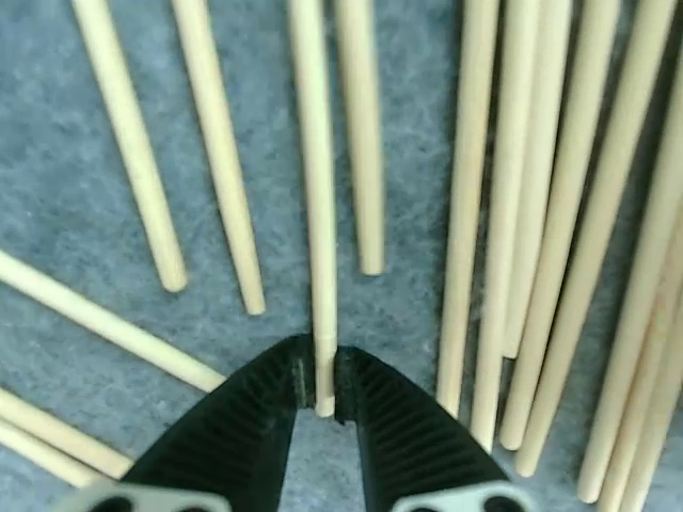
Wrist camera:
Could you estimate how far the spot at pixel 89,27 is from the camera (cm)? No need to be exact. 9 centimeters
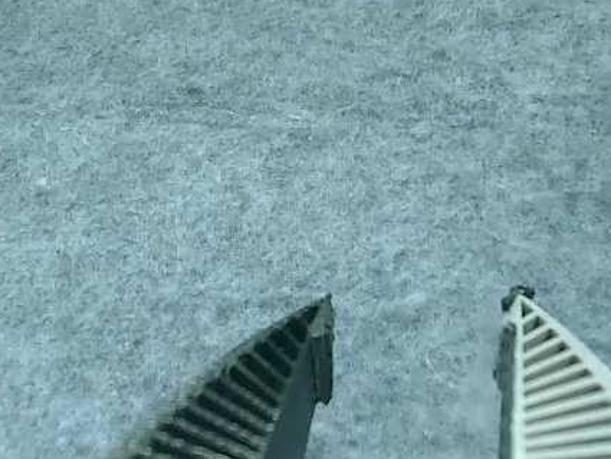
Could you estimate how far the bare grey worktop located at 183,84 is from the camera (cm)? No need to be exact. 23 centimeters
